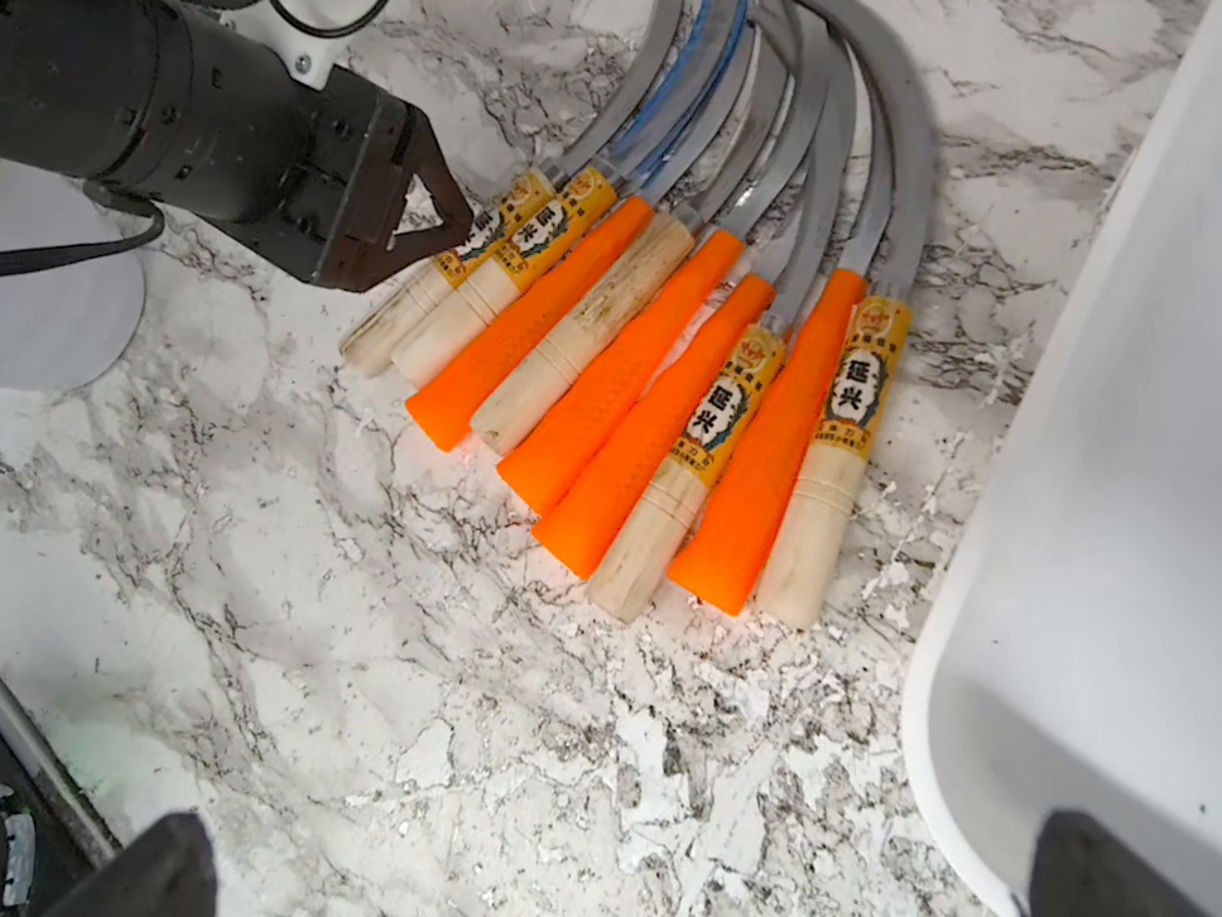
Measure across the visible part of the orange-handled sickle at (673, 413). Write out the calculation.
Physical size ≈ 14.3 cm
Edge pixels: (557, 557), (773, 291)
Size in pixels = √((773 − 557)² + (557 − 291)²) = 343 px
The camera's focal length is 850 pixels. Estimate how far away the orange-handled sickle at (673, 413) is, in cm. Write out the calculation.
Depth = focal length × physical size ÷ size in pixels = 850 × 14.3 ÷ 343 = 35.4 cm
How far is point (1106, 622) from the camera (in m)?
0.305
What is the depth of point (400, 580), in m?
0.389
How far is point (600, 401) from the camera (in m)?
0.371
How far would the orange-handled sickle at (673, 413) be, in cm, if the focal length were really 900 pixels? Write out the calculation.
Depth = focal length × physical size ÷ size in pixels = 900 × 14.3 ÷ 343 = 37.5 cm
